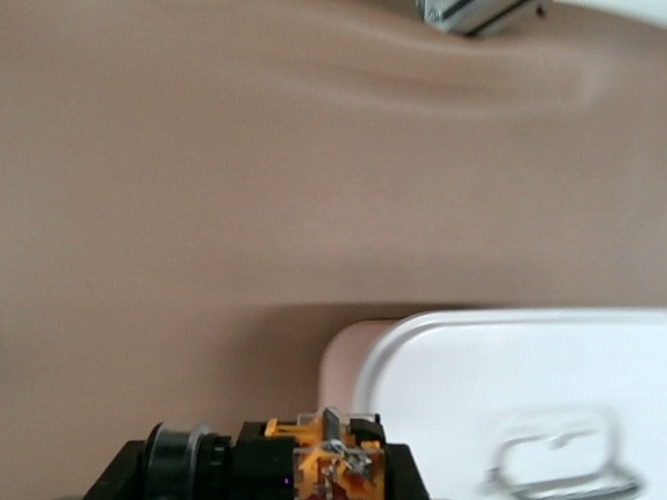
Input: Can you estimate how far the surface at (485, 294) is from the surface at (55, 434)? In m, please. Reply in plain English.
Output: distance from the surface at (55, 434) to the surface at (485, 294) is roughly 0.428 m
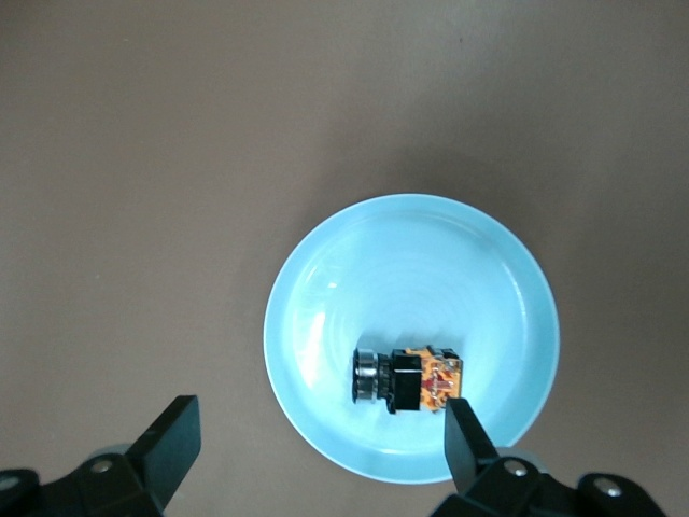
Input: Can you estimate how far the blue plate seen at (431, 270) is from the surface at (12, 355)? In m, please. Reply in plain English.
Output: distance from the surface at (12, 355) to the blue plate seen at (431, 270) is roughly 0.304 m
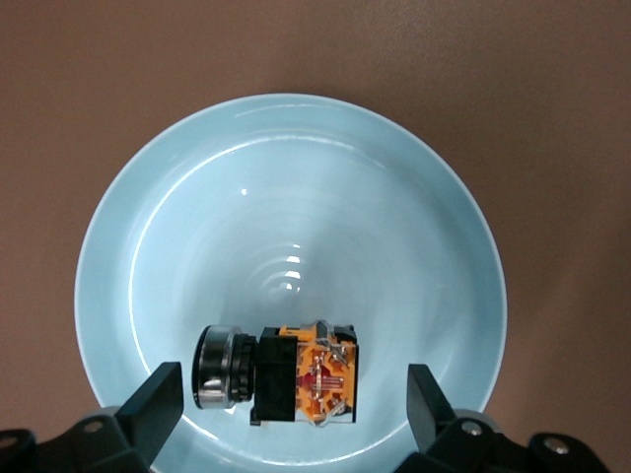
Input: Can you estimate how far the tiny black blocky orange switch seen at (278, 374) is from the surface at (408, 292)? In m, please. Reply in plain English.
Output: distance from the surface at (408, 292) to the tiny black blocky orange switch seen at (278, 374) is roughly 0.068 m
